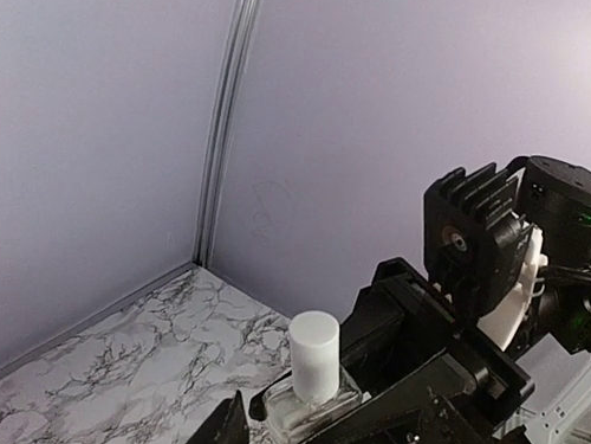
Input: Give a pixel on a bottle, and its distance along the optical axis in mm.
Output: (x=315, y=391), 127 mm
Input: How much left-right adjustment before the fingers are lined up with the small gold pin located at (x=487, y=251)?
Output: Can't see any small gold pin
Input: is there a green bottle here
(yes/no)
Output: No
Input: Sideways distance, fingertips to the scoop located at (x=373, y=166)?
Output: Not found
